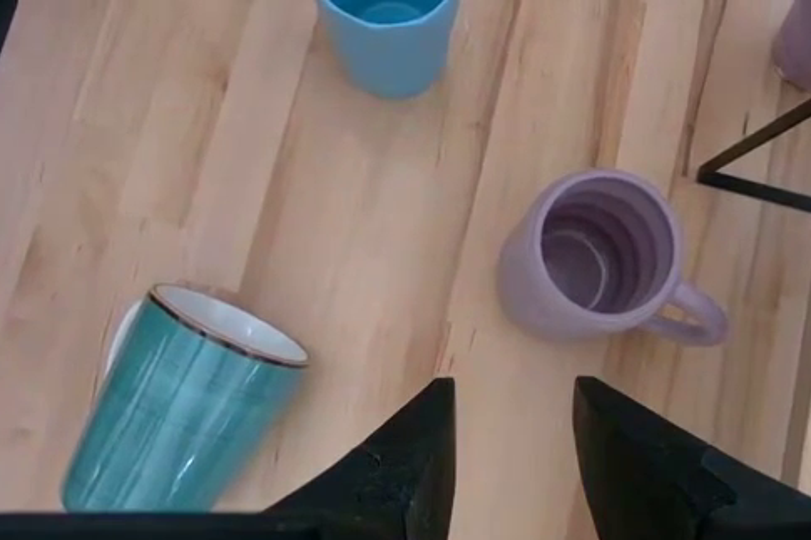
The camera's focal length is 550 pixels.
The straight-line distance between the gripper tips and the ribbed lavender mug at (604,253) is 11 inches.
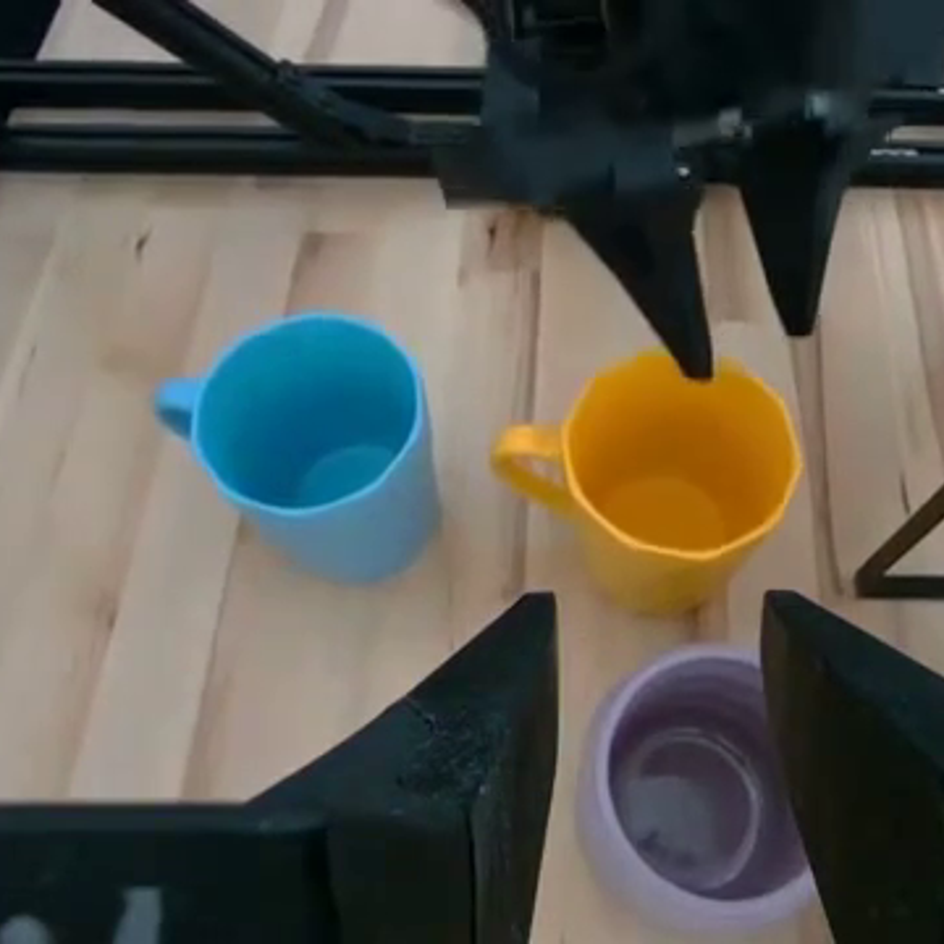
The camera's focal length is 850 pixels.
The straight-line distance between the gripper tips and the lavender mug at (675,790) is 10 inches.
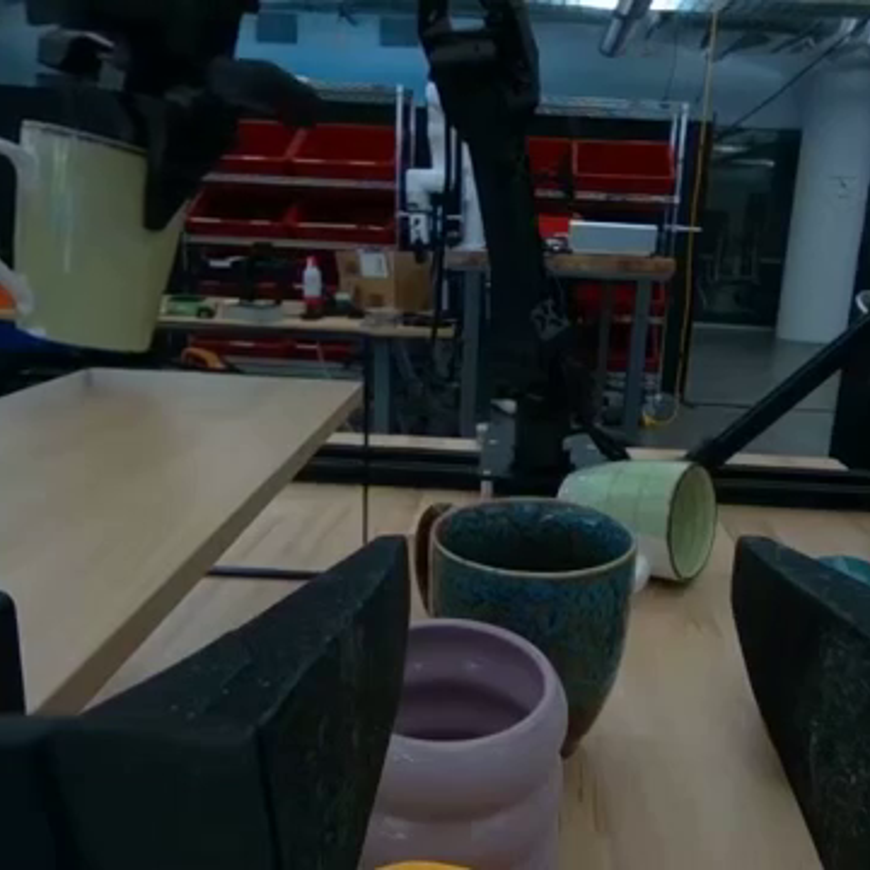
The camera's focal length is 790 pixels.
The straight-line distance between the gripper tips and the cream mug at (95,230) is 18 inches.
